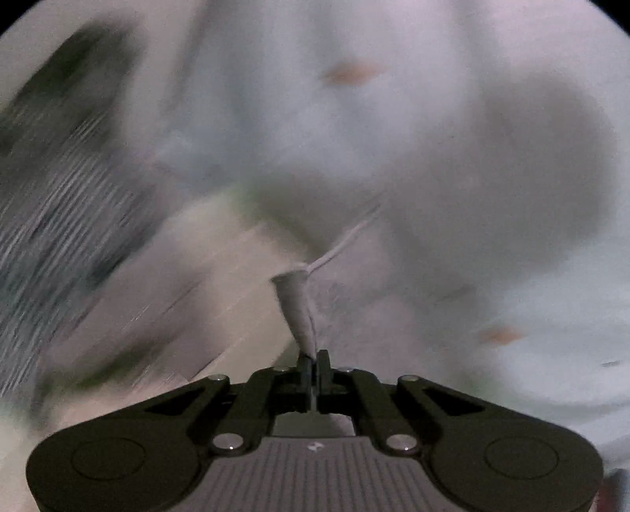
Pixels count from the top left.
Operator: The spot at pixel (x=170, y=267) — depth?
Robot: It's about 31.9 cm away.
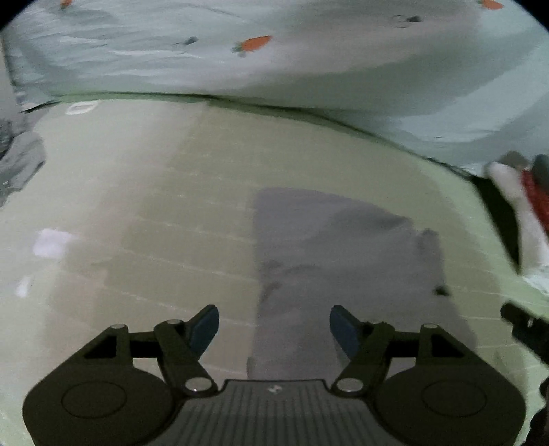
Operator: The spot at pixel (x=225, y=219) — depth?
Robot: It's about 29.2 cm away.
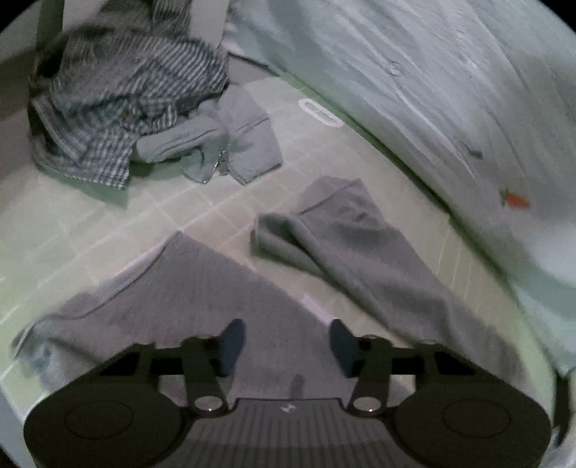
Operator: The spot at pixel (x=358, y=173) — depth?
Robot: It's about 40.5 cm away.
